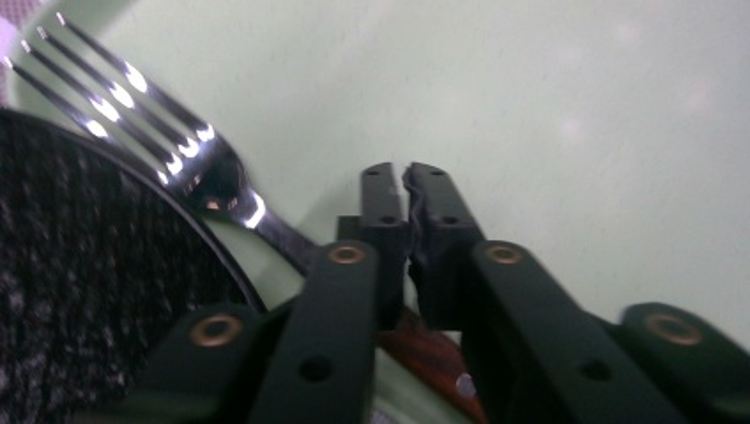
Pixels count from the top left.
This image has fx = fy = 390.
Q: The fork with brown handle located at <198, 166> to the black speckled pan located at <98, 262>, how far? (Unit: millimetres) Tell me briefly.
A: Looks like 36 mm.
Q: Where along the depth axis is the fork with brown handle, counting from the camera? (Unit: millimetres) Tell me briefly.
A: The camera is 111 mm from the fork with brown handle.
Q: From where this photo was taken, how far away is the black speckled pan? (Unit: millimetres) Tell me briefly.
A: Somewhere near 91 mm.
